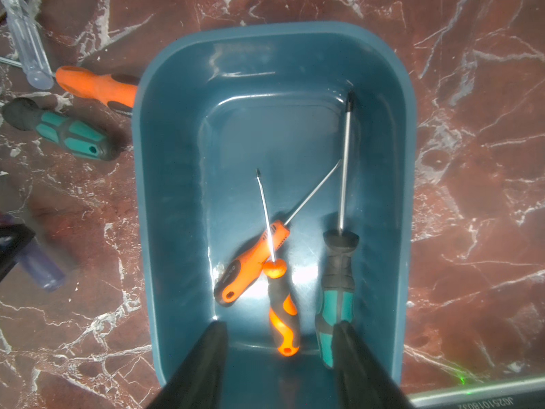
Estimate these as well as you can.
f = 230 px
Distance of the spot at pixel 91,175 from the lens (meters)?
around 0.226 m
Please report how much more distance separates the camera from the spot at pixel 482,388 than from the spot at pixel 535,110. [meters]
around 0.036 m
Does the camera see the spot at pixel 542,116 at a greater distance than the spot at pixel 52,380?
no
